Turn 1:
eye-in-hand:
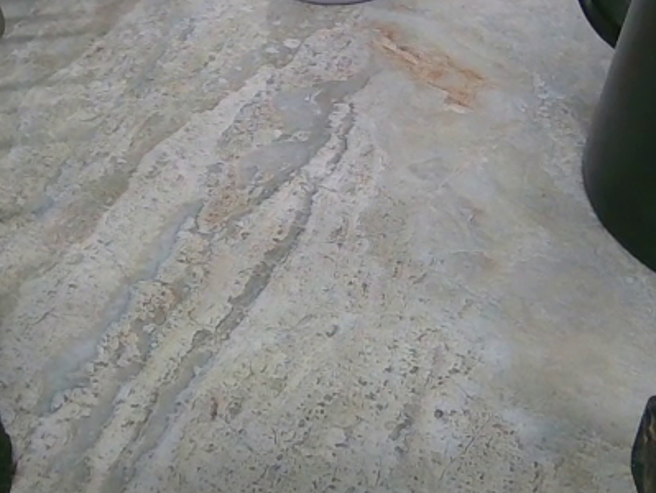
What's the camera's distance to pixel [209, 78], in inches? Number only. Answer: 8.4
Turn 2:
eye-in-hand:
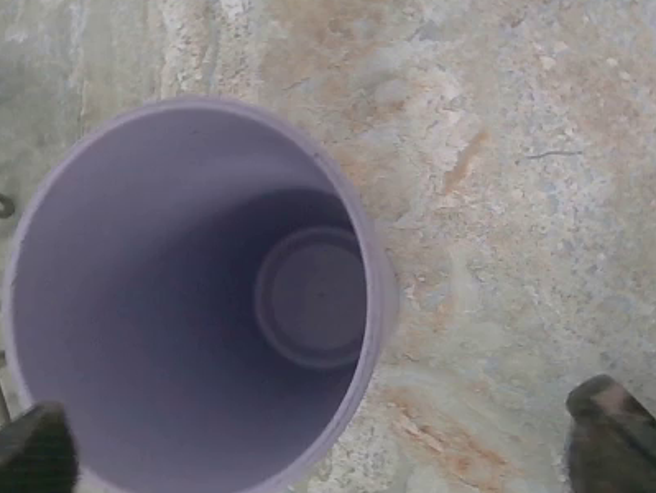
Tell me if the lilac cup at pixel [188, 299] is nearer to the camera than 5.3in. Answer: No.
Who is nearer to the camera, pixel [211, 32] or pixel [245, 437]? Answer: pixel [245, 437]
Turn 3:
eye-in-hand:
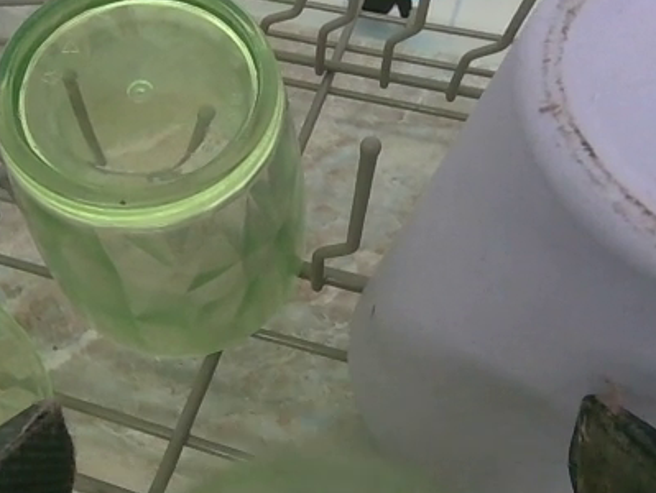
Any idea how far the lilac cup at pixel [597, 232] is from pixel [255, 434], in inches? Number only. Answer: 6.9
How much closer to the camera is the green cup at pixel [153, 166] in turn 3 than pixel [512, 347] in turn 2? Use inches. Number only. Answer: 4.1
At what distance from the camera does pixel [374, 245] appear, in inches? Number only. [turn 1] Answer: 6.6
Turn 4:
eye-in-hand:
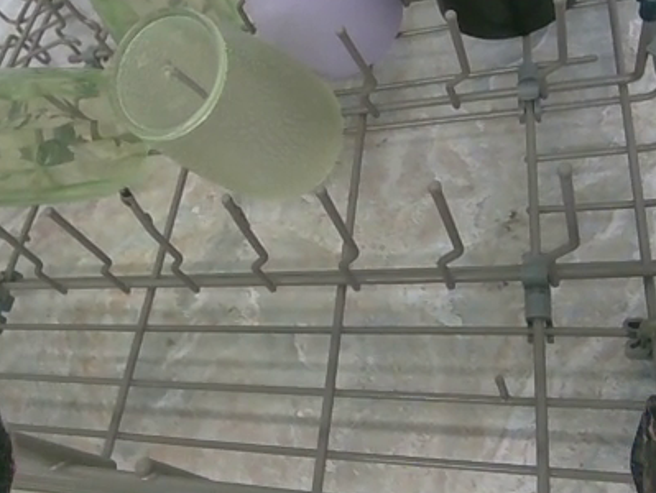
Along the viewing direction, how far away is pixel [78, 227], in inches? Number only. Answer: 17.1
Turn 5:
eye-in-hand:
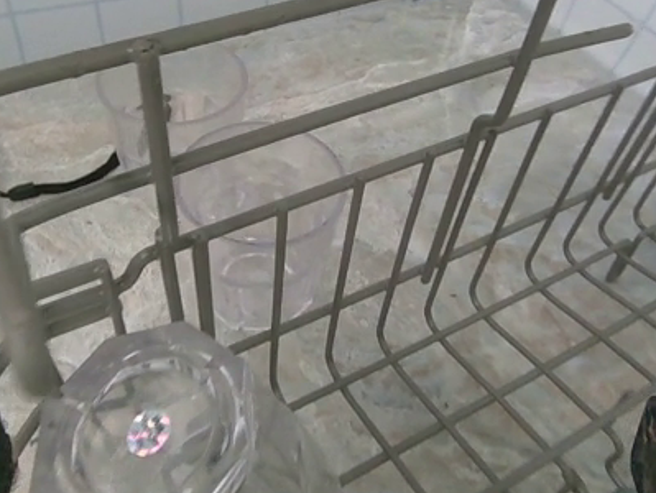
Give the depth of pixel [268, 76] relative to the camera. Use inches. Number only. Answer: 19.9
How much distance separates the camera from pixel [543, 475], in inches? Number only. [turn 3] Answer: 5.4
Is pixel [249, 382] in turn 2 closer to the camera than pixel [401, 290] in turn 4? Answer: Yes.
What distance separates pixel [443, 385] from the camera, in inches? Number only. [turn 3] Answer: 5.1
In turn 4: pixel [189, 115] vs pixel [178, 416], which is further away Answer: pixel [178, 416]
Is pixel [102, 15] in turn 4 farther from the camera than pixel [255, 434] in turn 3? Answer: Yes.
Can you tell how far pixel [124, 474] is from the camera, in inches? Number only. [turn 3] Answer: 8.7
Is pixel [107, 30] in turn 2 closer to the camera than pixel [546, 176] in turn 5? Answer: Yes.
